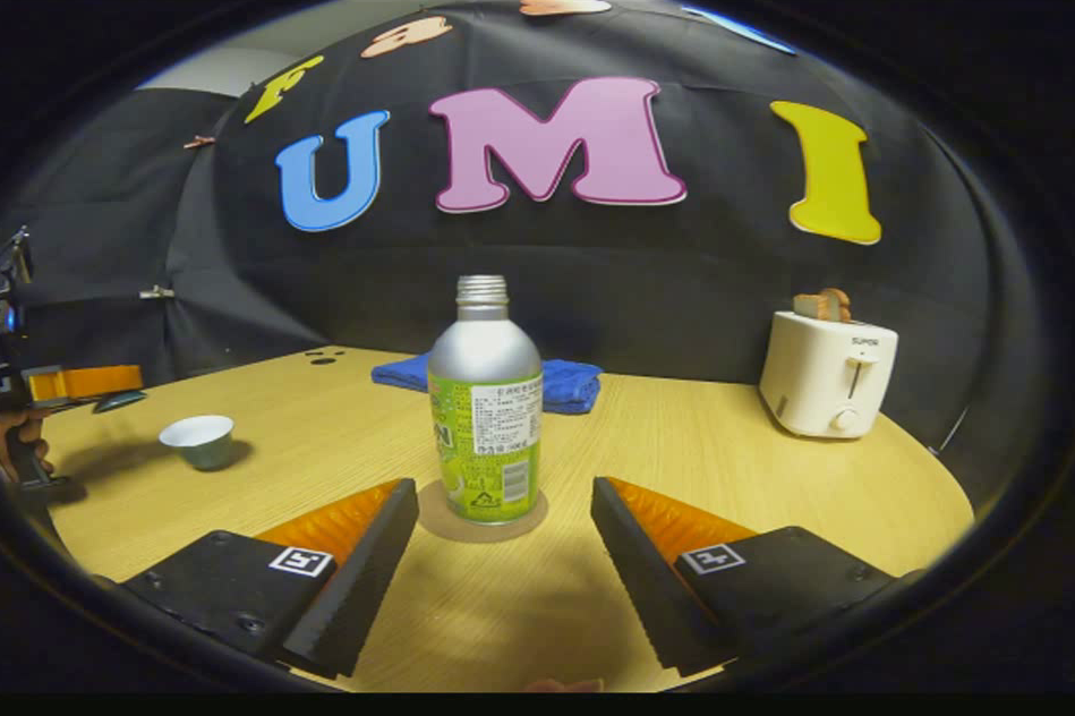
Hey, how wide's the silver bottle at column 483, row 354?
Answer: Close to 6.1cm.
How far does the round brown coaster at column 437, row 520 lie from the point of view of this shot?
Answer: Approximately 20.8cm.
Measure the straight-line distance from the blue towel at column 569, row 378 to the silver bottle at column 483, row 354.
Answer: I'd say 27.5cm.
